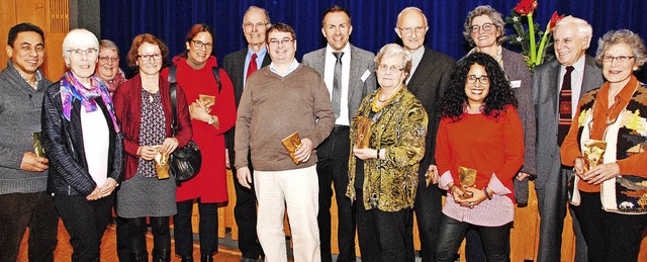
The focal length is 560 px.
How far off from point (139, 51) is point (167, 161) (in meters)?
0.70

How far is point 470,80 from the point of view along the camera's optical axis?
10.0ft

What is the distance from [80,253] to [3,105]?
3.00 feet

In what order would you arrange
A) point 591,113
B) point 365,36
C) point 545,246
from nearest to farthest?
point 591,113 < point 545,246 < point 365,36

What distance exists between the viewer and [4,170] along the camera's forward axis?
3.12 m

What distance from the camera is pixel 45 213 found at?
10.8ft

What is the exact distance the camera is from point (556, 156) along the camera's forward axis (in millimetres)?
3445

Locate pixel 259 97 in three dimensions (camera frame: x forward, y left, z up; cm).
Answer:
(348, 40, 21)

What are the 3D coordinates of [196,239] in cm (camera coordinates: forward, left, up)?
(522, 118, -101)

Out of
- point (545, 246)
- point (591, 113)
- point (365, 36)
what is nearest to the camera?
point (591, 113)

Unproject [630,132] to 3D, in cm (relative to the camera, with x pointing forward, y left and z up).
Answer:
(280, -154, -1)

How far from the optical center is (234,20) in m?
5.84

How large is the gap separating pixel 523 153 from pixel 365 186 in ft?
2.90

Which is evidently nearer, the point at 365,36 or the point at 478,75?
the point at 478,75

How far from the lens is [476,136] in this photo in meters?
3.01

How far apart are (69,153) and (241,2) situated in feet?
10.4

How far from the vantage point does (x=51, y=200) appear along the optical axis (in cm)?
331

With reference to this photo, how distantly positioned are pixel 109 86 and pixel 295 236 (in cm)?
176

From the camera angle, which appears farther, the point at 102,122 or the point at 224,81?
the point at 224,81

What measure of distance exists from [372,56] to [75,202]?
2.10m

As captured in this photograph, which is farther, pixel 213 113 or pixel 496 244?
pixel 213 113

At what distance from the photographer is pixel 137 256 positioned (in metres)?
3.51

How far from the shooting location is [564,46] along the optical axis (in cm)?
343
